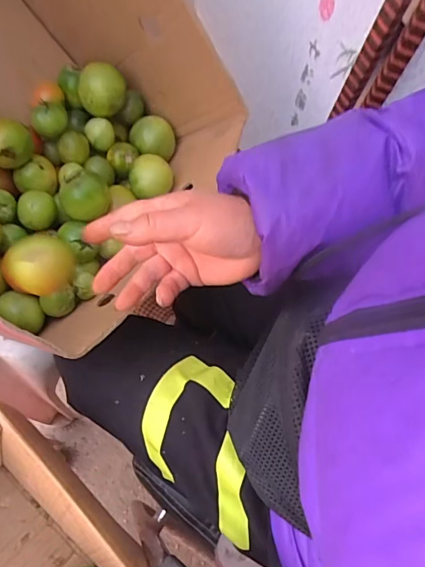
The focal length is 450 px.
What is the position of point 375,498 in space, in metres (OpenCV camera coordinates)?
(0.057, 0.077, 0.152)

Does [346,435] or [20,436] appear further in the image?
[20,436]

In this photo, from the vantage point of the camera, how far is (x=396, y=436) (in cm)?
15.7

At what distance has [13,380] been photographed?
65.7 cm

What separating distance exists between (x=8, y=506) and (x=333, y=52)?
2.129 feet

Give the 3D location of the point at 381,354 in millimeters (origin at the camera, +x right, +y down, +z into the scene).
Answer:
(69, 31, 189)

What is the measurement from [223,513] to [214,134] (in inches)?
16.13

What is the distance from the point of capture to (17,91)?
589mm

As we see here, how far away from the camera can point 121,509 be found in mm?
854

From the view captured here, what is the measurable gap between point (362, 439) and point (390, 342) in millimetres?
42

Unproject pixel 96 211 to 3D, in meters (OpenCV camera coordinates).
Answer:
(-0.127, -0.074, 0.489)

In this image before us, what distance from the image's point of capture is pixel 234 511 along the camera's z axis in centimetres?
39.5

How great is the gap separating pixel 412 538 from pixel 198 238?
0.23 m

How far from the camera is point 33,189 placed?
51.4cm

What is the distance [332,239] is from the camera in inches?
12.72

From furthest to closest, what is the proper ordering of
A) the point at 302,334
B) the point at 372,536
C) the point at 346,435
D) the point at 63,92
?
the point at 63,92 > the point at 302,334 > the point at 346,435 > the point at 372,536

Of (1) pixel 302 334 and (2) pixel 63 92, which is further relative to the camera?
(2) pixel 63 92

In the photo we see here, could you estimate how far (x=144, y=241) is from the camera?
32.2 cm

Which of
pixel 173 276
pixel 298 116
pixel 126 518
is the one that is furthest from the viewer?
pixel 126 518

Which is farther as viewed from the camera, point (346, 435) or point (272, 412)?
point (272, 412)

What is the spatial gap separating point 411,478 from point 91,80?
1.703 ft

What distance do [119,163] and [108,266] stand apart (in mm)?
229

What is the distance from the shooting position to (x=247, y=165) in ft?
1.06
